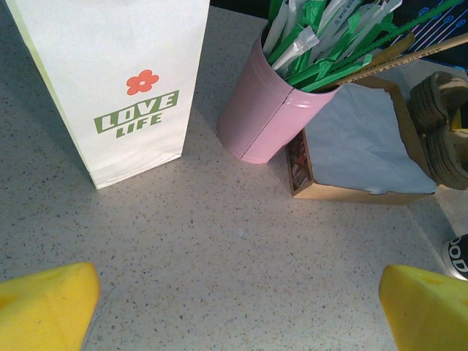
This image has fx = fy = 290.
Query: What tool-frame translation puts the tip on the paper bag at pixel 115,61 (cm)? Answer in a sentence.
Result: It's 7.8 cm left, 5.5 cm up and 12.3 cm forward.
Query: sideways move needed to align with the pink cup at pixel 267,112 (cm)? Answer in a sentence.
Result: I'd say 3.0 cm right.
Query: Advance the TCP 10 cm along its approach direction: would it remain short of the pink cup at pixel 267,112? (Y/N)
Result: Y.
